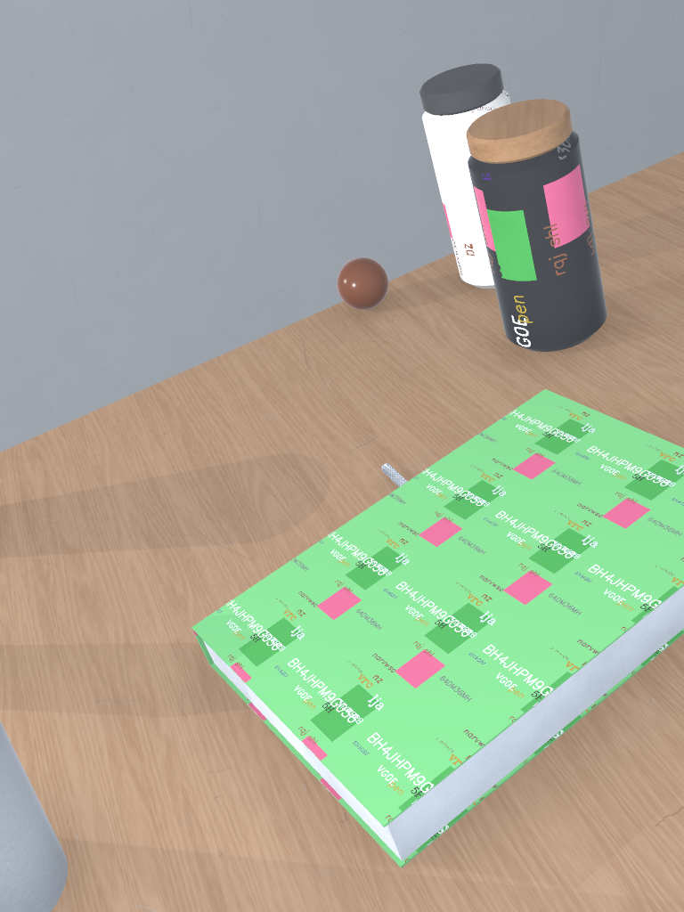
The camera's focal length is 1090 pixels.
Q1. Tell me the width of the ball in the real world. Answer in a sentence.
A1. Measured across, the ball comes to 1.5 inches.

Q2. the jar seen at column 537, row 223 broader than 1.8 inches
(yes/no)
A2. Yes.

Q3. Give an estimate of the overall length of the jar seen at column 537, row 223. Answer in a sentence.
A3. End to end, the jar seen at column 537, row 223 spans about 6.2 inches.

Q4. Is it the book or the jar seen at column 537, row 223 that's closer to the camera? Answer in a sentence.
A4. Between the book and the jar seen at column 537, row 223, the one closer to the camera is the book.

